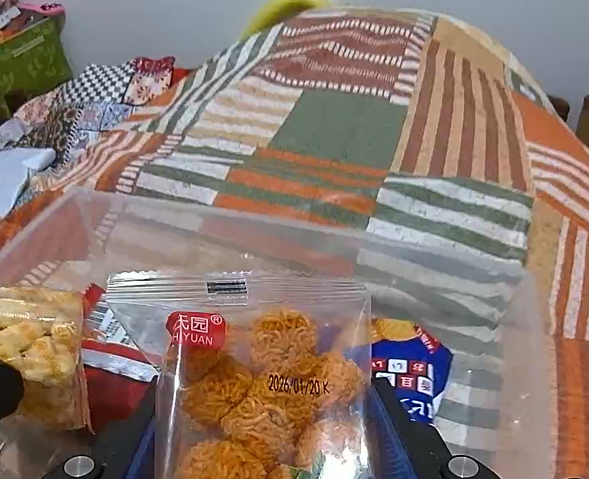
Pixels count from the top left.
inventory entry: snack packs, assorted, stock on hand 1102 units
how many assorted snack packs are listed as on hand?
the entry lists 1102 units on hand.
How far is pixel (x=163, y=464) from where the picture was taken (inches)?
~3.3 inches
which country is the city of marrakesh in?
morocco
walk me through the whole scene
a clear plastic bin holds a few packaged snacks, with a see-through pack of orange-brown noodle balls at the front between dark gripper fingers. behind it is a big patchwork-patterned cloth with green, orange, brown and cream stripes. a plain grey wall and a green box-like thing are in the background.
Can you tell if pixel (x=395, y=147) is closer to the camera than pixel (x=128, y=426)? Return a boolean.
false
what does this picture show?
a gripper at a clear bin of packaged snacks, with a patchwork-patterned cloth behind it.
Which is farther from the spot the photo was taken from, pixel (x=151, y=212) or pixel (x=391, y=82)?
pixel (x=391, y=82)
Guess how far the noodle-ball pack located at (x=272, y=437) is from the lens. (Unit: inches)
~3.5 inches
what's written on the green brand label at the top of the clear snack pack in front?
the label is red, not green, and reads "hiyuan" below some chinese characters
